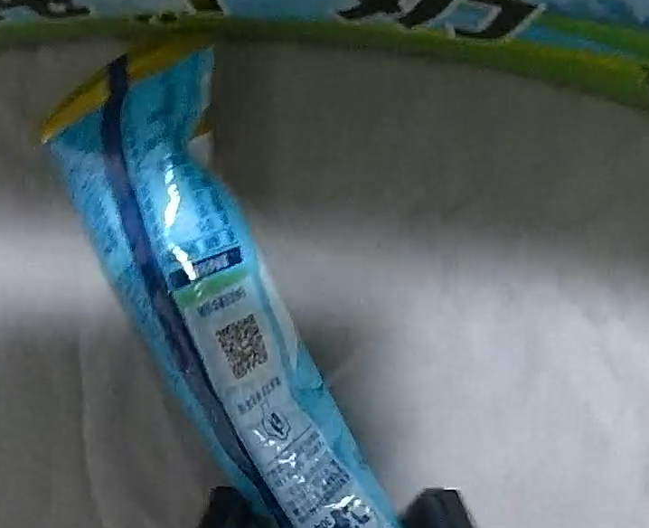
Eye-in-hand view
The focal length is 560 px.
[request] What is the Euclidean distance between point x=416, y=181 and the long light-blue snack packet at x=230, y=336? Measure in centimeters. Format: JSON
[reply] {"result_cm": 4.7}
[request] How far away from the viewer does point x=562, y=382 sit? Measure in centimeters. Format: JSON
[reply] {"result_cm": 10.8}
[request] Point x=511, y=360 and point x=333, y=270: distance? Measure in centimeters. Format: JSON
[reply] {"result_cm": 4.1}
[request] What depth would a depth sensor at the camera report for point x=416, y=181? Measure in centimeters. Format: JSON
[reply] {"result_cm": 11.0}
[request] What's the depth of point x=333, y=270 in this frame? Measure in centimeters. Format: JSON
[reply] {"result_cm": 11.0}
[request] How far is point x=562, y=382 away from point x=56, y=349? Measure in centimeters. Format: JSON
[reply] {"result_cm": 11.0}
